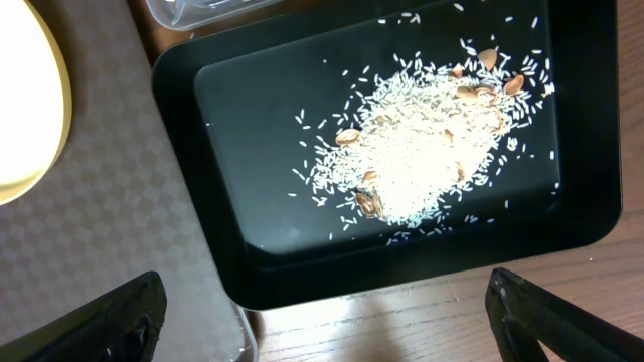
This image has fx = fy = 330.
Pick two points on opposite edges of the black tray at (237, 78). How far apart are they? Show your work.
Real size ~ 27.4 cm
Edge pixels: (185, 178), (617, 91)
Size in the image = sqrt((617 - 185)**2 + (178 - 91)**2) = 441 px
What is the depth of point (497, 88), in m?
0.229
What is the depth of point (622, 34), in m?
0.221
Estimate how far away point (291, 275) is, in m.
0.266
